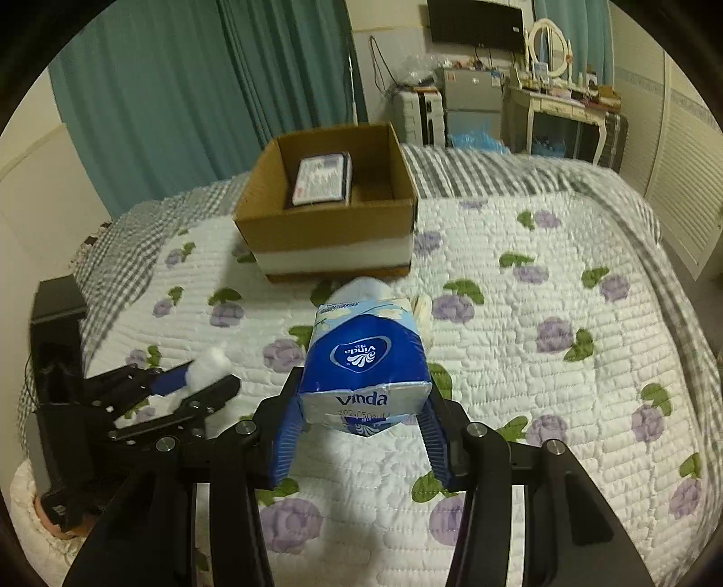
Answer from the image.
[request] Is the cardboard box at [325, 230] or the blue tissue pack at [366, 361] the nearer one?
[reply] blue tissue pack
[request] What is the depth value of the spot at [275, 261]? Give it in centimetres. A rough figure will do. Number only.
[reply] 30
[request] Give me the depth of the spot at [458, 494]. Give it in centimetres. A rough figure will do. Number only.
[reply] 15
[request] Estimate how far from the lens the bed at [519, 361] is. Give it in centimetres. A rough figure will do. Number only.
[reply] 23
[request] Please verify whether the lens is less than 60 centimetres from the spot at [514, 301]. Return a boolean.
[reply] true
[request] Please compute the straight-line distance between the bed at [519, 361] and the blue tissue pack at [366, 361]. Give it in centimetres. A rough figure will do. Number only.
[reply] 19
